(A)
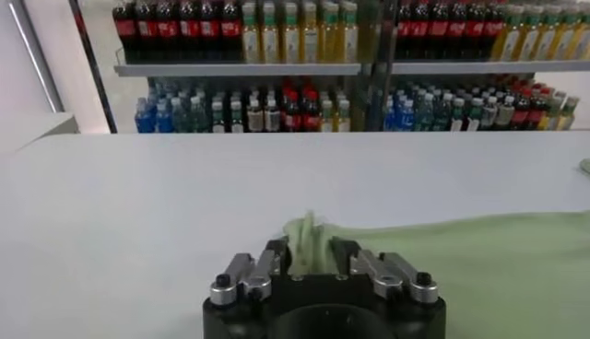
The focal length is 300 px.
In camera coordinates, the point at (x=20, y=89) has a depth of 1.57 m.
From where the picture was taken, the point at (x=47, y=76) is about 1.60 m away.
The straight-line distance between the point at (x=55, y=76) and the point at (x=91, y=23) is 0.95 m.
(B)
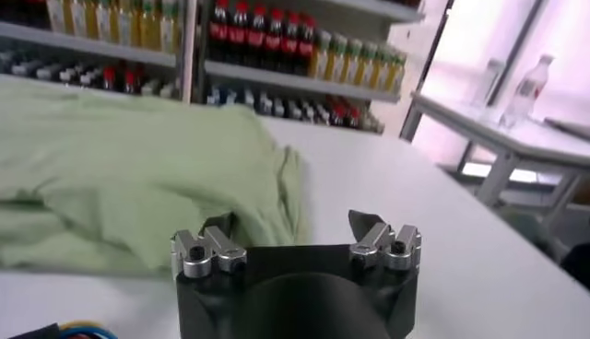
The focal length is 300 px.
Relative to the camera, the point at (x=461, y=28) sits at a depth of 1.82 m.
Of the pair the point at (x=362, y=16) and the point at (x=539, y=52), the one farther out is the point at (x=539, y=52).
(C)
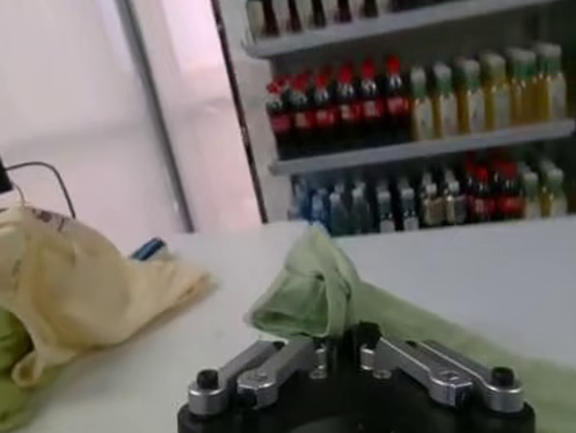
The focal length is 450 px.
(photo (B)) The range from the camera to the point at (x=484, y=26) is 1.83 m.
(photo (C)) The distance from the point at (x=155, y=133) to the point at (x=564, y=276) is 1.91 m.
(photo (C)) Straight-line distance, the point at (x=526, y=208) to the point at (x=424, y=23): 0.61 m.
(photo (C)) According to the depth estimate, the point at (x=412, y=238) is 0.56 m from the camera.
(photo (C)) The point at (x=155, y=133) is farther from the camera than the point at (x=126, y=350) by 1.59 m.
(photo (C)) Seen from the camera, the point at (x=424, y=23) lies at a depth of 1.17 m.
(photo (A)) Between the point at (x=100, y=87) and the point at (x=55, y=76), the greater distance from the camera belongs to the point at (x=55, y=76).
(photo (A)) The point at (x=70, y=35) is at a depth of 1.58 m.
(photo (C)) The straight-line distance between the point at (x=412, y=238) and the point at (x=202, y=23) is 1.70 m.
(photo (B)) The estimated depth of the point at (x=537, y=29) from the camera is 1.83 m.
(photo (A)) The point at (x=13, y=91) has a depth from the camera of 1.56 m.
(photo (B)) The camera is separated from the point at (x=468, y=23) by 1.81 m.
